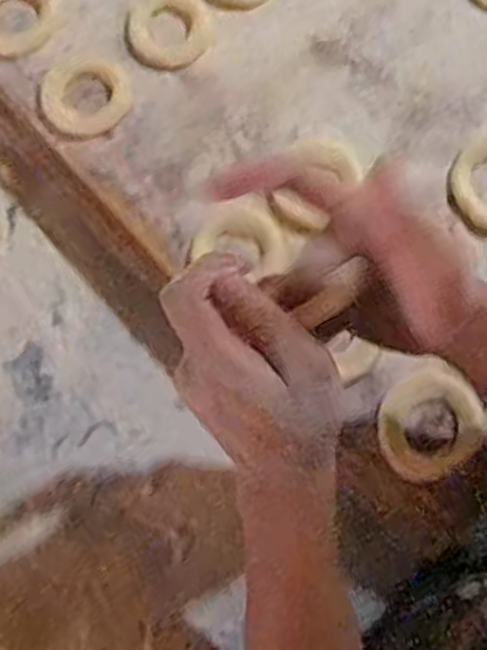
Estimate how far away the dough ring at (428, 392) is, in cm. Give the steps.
Endpoints: (384, 459), (473, 389)
True size ≈ 7.6 cm
Apparent size = √((473 - 384)² + (459 - 389)²) = 113 px
Focal length ≈ 750 px
Depth = focal length · true size / apparent size = 750 · 7.6 / 113 = 50.4 cm
